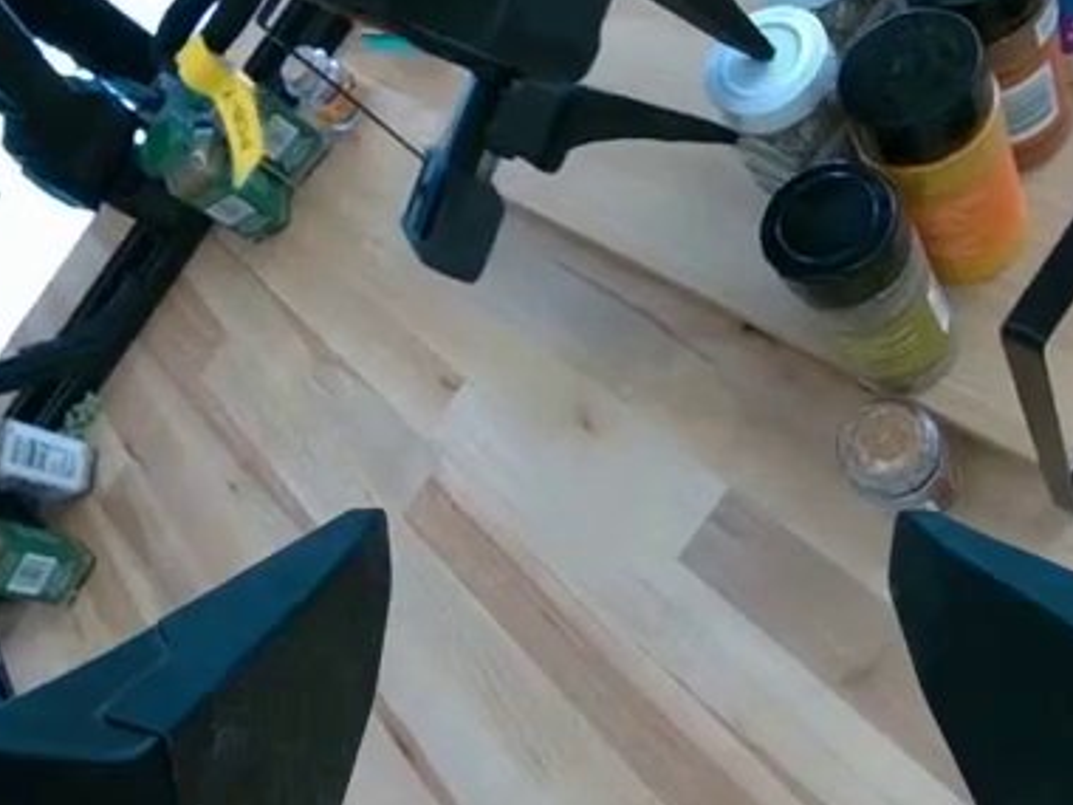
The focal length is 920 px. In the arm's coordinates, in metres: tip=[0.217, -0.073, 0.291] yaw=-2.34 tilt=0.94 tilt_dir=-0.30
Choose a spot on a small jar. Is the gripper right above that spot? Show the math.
Small jar: pixel (840, 244)
Going straight down, the gripper lands at: (1006, 733)
Offset right in the image ~ -0.003 m
Offset up in the image ~ 0.132 m
Image right, in the arm's axes = (cos(yaw), sin(yaw)) = (cos(-2.34), sin(-2.34)) = (-0.696, -0.718)
Image up, in the arm's axes = (-sin(yaw), cos(yaw)) = (0.718, -0.696)
Move = offset right * image right + offset up * image up = -0.003 * (-0.696, -0.718) + 0.132 * (0.718, -0.696) = (0.097, -0.090) m
New position = tip + move = (0.217, -0.073) + (0.097, -0.090) = (0.314, -0.163) m
Distance to move = sqrt(0.097**2 + (-0.090)**2) = 0.132 m
Lined up (within 0.02 m)? 0.132 >= 0.02, so no
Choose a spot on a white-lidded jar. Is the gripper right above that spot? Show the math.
White-lidded jar: pixel (772, 94)
Going straight down, the gripper lands at: (1006, 733)
Offset right in the image ~ -0.017 m
Offset up in the image ~ 0.198 m
Image right, in the arm's axes = (cos(yaw), sin(yaw)) = (cos(-2.34), sin(-2.34)) = (-0.696, -0.718)
Image up, in the arm's axes = (-sin(yaw), cos(yaw)) = (0.718, -0.696)
Move = offset right * image right + offset up * image up = -0.017 * (-0.696, -0.718) + 0.198 * (0.718, -0.696) = (0.154, -0.126) m
New position = tip + move = (0.217, -0.073) + (0.154, -0.126) = (0.371, -0.199) m
Distance to move = sqrt(0.154**2 + (-0.126)**2) = 0.199 m
Lined up (within 0.02 m)? 0.199 >= 0.02, so no
